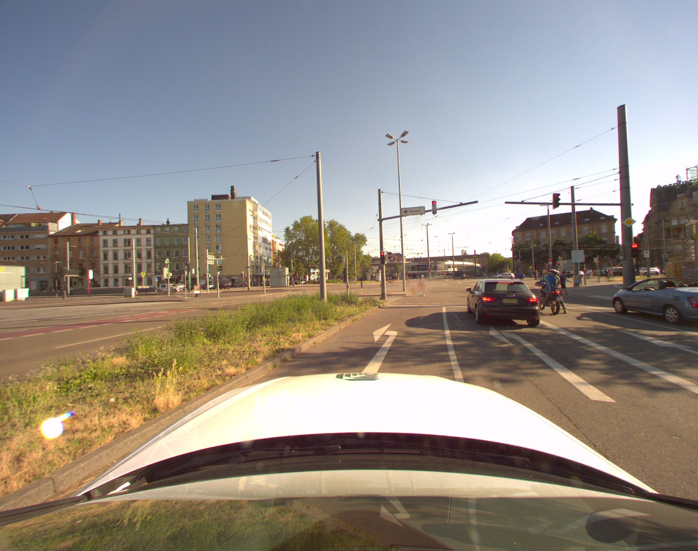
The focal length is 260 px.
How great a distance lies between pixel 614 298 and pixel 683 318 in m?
3.04

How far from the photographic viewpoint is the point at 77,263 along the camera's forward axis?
68164 millimetres

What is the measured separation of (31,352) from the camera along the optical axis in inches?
243

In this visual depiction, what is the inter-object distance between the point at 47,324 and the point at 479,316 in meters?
17.2

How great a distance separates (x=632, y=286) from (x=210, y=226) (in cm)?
7629

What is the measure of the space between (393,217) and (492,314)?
10.8 meters

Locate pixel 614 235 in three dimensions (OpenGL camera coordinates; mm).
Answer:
(74878, 10988, -75184)

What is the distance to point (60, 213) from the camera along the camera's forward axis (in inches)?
2873

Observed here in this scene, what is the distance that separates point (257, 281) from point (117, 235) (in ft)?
121

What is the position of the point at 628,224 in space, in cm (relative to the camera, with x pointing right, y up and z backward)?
(1529, 273, -1455)

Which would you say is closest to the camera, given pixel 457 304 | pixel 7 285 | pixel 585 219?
pixel 457 304

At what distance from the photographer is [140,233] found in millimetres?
68165

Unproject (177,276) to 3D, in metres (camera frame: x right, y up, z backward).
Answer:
(-45.87, -0.69, -67.94)

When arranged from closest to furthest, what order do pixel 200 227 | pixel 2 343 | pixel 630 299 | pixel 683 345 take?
pixel 683 345 → pixel 2 343 → pixel 630 299 → pixel 200 227

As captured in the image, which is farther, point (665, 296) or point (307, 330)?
point (665, 296)

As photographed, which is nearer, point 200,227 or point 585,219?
point 200,227

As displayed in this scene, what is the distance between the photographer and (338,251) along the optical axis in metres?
79.3

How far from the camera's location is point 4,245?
2698 inches

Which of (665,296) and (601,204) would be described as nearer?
(665,296)

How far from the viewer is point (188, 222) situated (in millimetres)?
67995

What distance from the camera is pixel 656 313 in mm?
8613

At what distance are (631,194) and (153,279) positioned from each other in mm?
86542

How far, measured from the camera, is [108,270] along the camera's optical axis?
68.1 meters
